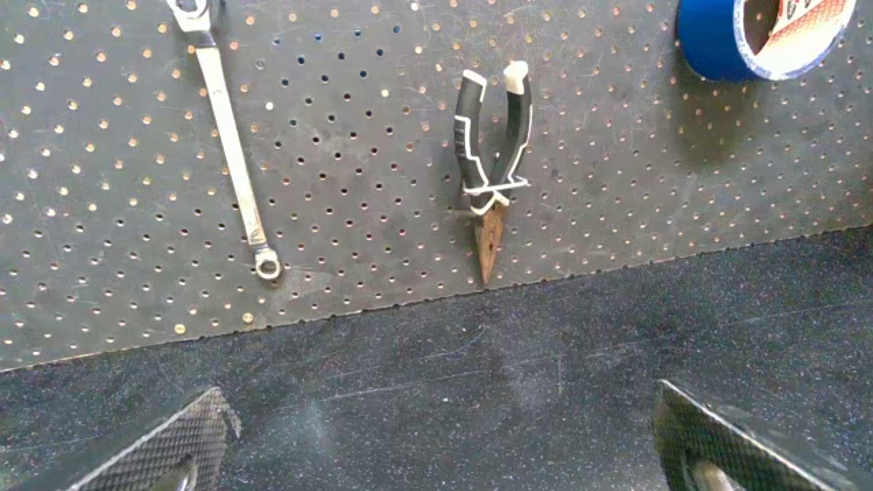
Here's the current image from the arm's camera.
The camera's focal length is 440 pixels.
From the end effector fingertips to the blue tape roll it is 32.5 cm.
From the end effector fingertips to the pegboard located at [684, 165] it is 35.6 cm.
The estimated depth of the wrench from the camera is 24.8 cm.
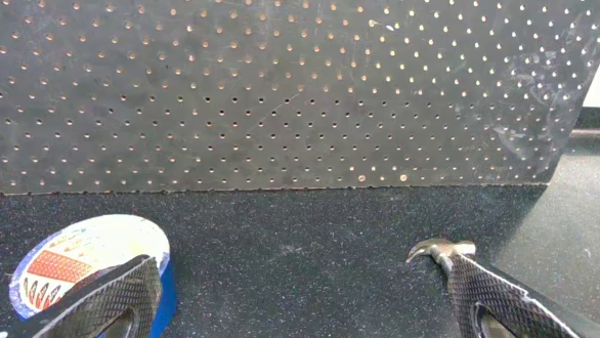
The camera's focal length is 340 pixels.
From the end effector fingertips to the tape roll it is 22.5 cm.
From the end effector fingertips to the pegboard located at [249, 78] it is 24.9 cm.
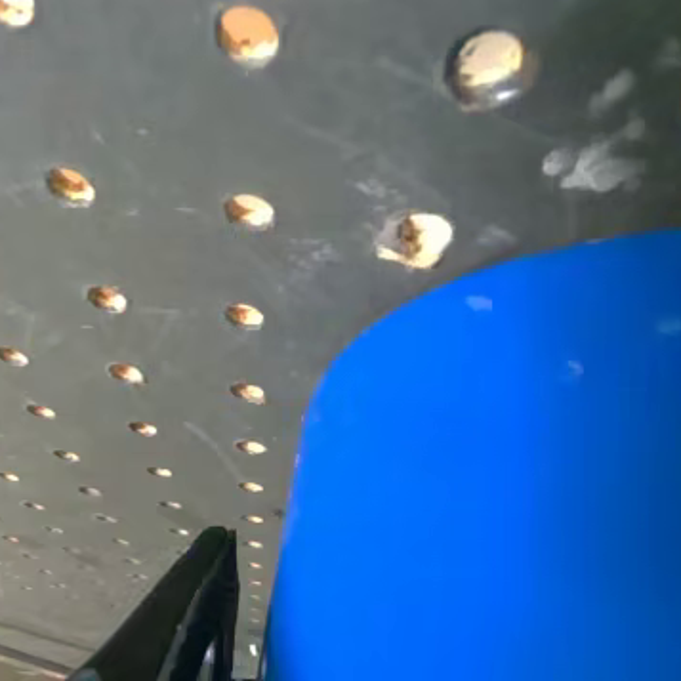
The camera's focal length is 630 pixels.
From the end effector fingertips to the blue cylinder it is 6.0 cm.
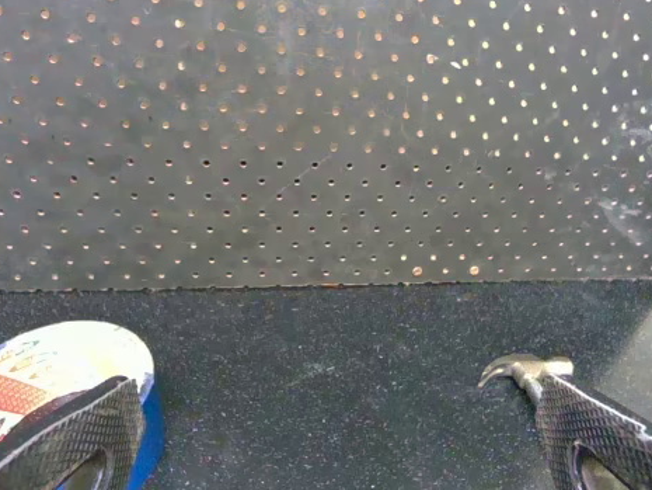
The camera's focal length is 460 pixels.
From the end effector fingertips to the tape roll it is 22.5 cm.
